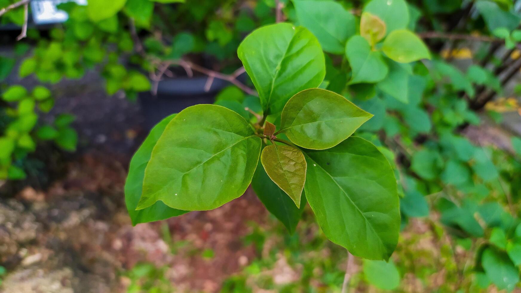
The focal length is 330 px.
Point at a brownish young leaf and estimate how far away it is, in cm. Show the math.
Position in the image: (286, 169)
Edge pixels: (272, 144), (299, 207)
Apparent size = sqrt((299 - 272)**2 + (207 - 144)**2) = 69 px
Actual size ~ 3.4 cm
Distance from the camera = focal length * actual size / apparent size = 330 * 3.4 / 69 = 16.3 cm
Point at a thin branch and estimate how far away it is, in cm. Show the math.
Position in the image: (217, 74)
Edge pixels: (173, 61), (257, 93)
Apparent size = sqrt((257 - 173)**2 + (93 - 61)**2) = 90 px
Actual size ~ 9.5 cm
Distance from the camera = focal length * actual size / apparent size = 330 * 9.5 / 90 = 34.8 cm
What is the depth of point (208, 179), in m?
0.161
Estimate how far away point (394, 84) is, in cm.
23.9
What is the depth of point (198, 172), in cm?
15.9
